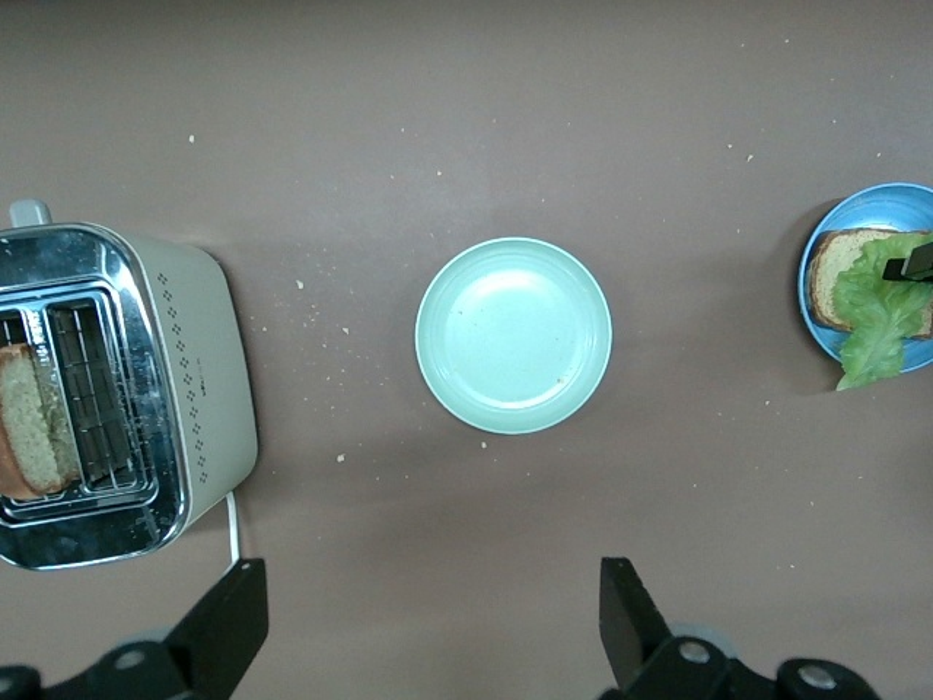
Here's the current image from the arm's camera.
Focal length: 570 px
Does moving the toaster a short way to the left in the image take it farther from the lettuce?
yes

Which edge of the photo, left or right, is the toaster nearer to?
left

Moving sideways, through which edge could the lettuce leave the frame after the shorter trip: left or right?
right

